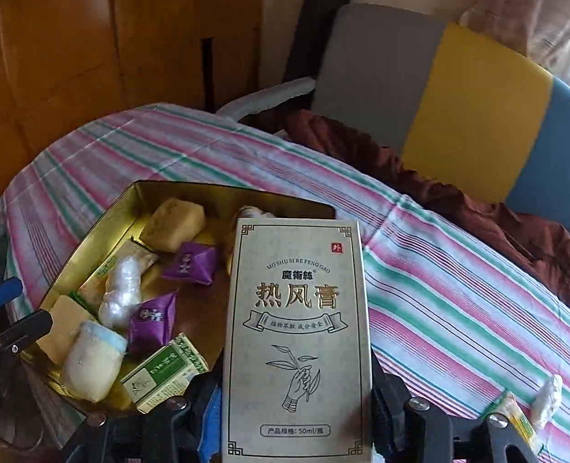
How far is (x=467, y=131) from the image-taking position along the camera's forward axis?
0.700 meters

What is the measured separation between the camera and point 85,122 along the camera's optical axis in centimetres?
73.0

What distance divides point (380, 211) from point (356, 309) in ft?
1.040

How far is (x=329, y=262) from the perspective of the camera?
0.354ft

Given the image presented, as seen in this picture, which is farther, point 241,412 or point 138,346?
point 138,346

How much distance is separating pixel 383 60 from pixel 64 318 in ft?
3.318

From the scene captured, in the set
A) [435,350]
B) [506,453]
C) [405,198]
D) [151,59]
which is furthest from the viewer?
[151,59]

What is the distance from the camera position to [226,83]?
1.185 meters

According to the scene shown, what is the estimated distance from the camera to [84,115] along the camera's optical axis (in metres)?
0.714

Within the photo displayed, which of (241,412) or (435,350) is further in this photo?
(435,350)

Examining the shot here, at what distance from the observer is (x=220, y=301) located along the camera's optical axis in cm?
27.7

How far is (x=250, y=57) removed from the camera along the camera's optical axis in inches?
48.92

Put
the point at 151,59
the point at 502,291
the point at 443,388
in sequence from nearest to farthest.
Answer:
the point at 443,388 < the point at 502,291 < the point at 151,59

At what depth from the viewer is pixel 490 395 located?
0.203m

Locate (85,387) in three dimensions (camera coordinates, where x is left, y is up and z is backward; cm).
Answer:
(17.0, -12.0, -16.3)

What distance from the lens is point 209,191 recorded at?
341 mm

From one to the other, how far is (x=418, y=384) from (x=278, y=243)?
0.713ft

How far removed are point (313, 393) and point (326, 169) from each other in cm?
41.3

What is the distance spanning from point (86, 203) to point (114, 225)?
0.495 feet

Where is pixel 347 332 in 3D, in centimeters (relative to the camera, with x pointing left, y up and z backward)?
(-2.2, -3.5, -9.2)

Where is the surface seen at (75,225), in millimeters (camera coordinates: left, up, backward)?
(337, 24, -361)

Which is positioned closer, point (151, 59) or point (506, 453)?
point (506, 453)

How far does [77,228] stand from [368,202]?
45.4 centimetres
